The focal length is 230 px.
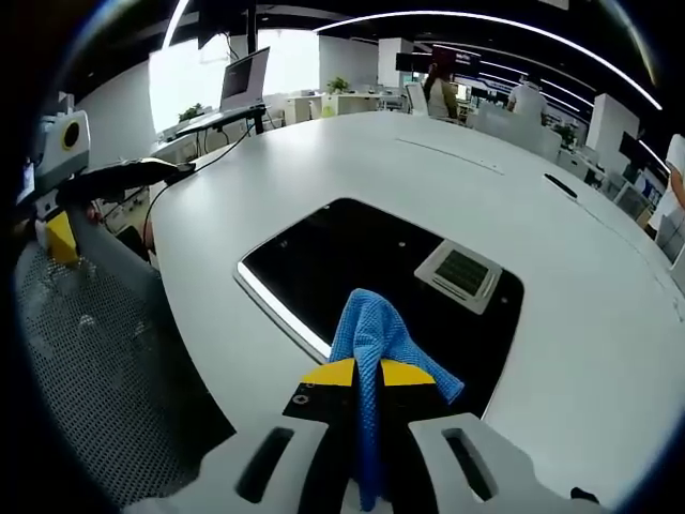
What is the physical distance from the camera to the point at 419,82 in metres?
1.623

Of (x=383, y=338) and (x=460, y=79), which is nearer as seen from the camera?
(x=383, y=338)

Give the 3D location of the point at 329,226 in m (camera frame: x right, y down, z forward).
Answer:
(-0.025, -0.034, 0.229)

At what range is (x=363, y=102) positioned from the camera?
3.489m

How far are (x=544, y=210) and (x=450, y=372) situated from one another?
1.197 ft

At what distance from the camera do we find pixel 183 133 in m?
0.587

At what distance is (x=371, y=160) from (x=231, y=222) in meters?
0.273

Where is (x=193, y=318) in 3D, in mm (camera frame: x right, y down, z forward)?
(-136, 50, 151)

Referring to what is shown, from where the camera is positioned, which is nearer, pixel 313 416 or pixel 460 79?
pixel 313 416

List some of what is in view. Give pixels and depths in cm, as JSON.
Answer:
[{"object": "blue textured cleaning cloth", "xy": [377, 333], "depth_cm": 11.4}]

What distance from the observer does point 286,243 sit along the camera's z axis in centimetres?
21.1

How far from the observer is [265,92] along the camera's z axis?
11.458ft

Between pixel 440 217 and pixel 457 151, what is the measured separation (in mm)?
359

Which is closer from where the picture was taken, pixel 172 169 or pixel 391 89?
pixel 172 169

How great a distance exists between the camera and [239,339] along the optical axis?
5.55 inches

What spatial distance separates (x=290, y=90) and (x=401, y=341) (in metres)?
5.394

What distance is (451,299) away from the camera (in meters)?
0.162

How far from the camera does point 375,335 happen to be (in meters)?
0.114
